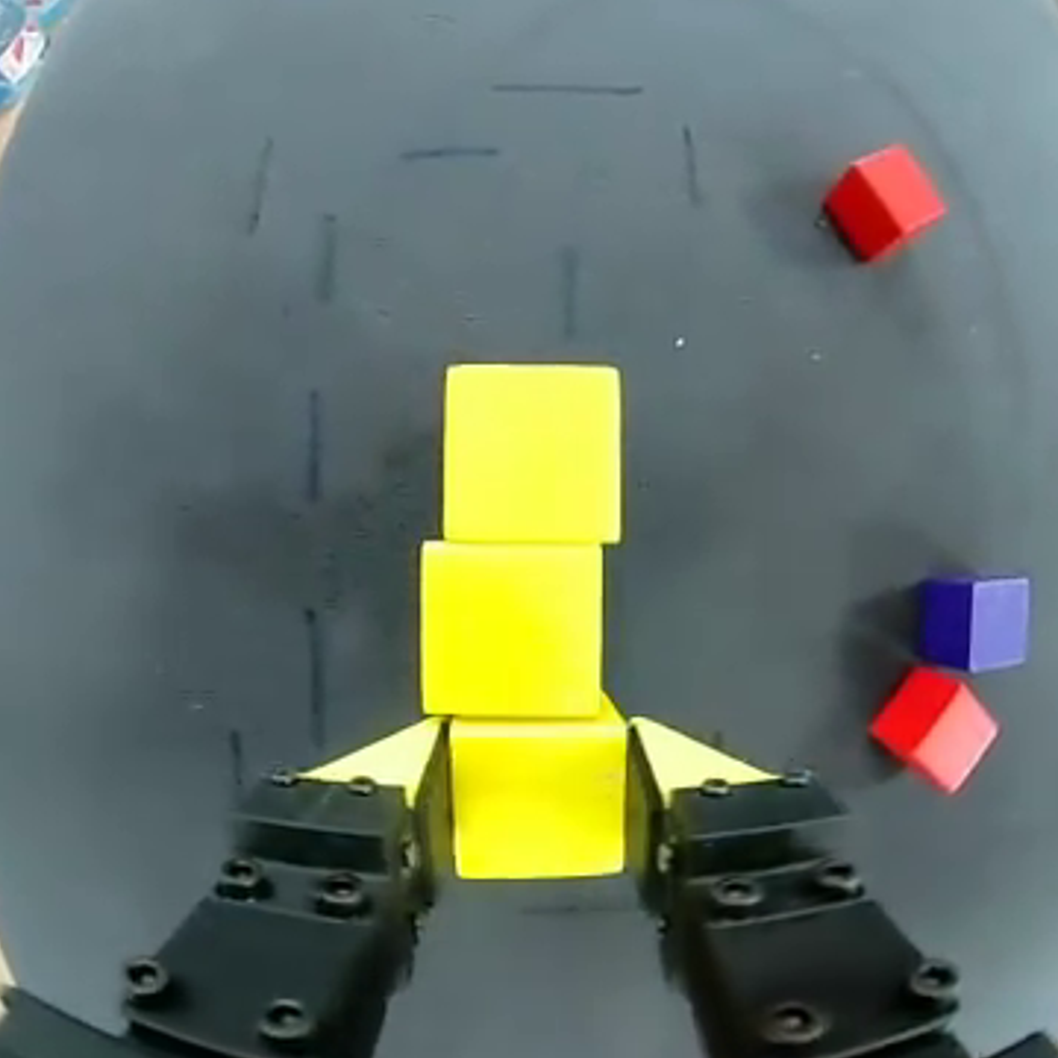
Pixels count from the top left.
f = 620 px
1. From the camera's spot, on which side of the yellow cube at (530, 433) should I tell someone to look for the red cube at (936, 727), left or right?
right
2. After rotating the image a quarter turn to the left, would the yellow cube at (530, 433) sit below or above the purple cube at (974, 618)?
below
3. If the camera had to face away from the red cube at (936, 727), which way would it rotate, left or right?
left
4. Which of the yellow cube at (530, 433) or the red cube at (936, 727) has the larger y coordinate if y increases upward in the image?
the yellow cube
